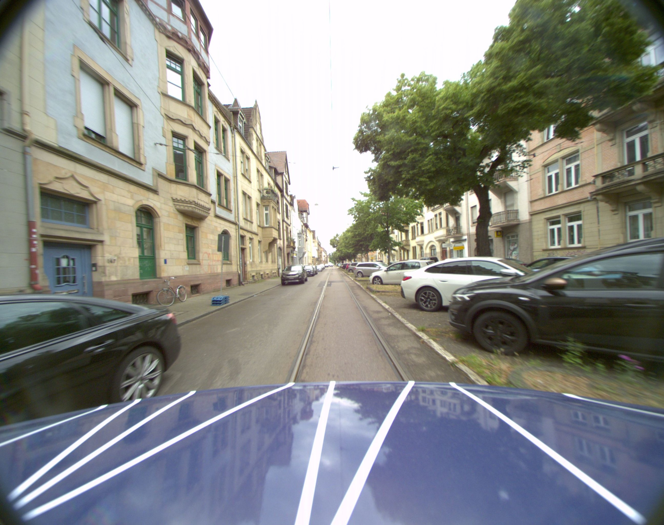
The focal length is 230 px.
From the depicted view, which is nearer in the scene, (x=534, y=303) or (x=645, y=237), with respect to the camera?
(x=534, y=303)

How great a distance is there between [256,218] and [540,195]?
22.5 m

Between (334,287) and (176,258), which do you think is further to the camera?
(334,287)

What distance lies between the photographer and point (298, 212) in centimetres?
4946

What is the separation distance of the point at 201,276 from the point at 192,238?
2.00 meters

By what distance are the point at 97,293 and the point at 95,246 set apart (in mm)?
1406

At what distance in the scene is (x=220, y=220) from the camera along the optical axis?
14.8 m

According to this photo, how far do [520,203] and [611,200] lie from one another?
6.24 metres

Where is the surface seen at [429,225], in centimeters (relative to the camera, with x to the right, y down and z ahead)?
(1511, -616, 3652)

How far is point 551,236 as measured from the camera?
16291 mm

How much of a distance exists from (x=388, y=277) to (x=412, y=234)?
111ft

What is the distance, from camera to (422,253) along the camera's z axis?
131ft

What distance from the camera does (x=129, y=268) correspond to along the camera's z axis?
800 cm

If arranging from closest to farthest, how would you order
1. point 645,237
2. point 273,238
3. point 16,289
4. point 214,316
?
point 16,289, point 214,316, point 645,237, point 273,238

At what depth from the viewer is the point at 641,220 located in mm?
11344

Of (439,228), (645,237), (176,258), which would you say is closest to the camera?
(176,258)

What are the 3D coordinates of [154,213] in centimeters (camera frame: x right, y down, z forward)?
(-713, -207, 931)

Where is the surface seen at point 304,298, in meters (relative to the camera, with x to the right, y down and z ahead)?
(-1.39, 1.61, 11.26)

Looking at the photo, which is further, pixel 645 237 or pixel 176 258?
pixel 645 237

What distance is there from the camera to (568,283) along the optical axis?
2992 millimetres

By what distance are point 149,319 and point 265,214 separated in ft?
71.0

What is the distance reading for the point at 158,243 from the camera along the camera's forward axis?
9.45 m

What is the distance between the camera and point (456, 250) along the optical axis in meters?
23.8
